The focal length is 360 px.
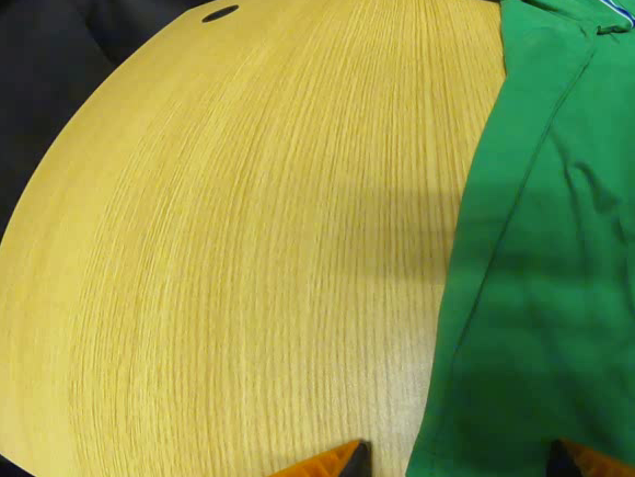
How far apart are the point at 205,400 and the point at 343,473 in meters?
0.09

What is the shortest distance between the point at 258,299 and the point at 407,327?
74 mm

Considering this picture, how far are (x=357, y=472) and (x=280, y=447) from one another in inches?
1.71

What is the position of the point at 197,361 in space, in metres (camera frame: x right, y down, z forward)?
(-0.069, 0.066, 0.169)

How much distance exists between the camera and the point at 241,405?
15.3 centimetres

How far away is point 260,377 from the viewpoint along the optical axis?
15.3 centimetres

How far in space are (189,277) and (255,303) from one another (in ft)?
0.17

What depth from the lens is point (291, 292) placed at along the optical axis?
0.16m

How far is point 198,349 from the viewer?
17.1 centimetres

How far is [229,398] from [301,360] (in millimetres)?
48

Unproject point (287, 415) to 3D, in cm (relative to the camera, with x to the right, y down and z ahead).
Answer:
(-2.1, 8.7, 14.2)

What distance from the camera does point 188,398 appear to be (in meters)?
0.17

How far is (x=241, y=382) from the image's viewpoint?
0.16m

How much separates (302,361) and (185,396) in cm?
8.0

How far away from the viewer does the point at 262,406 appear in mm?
149

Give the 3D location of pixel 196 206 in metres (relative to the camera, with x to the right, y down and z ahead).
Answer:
(-0.080, -0.025, 0.218)

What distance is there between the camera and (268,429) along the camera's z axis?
0.14 metres

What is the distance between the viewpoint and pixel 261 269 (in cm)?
17.6
